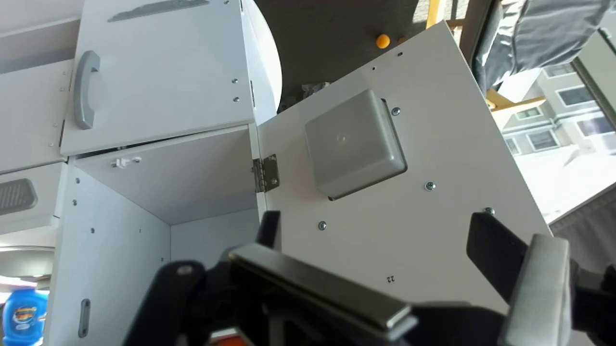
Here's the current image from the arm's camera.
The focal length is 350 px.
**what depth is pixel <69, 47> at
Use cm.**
65.0 centimetres from the camera.

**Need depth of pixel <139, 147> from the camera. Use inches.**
18.2 inches.

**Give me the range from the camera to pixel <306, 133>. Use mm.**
Roughly 372 millimetres.

